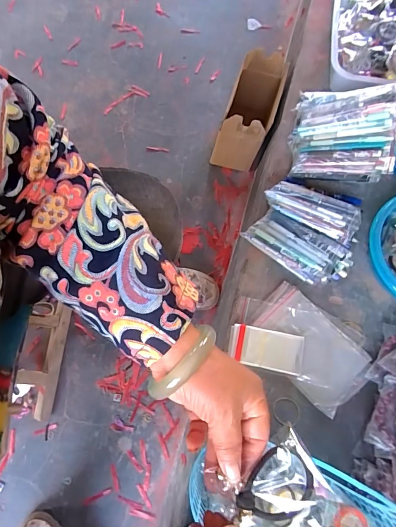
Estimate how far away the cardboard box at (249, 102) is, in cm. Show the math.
Edge pixels: (277, 51), (235, 170)
Physical span: about 31.9 cm
Apparent span = sqrt((277 - 235)^2 + (170 - 51)^2) = 126 px
Focal length: about 340 px
Depth = focal length * physical span / apparent span = 340 * 31.9 / 126 = 86.1 cm
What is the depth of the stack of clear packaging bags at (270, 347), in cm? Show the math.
Edge pixels: (229, 342), (302, 357)
Physical span: about 12.8 cm
Apparent span = sqrt((302 - 229)^2 + (357 - 342)^2) = 75 px
Depth = focal length * physical span / apparent span = 340 * 12.8 / 75 = 58.0 cm
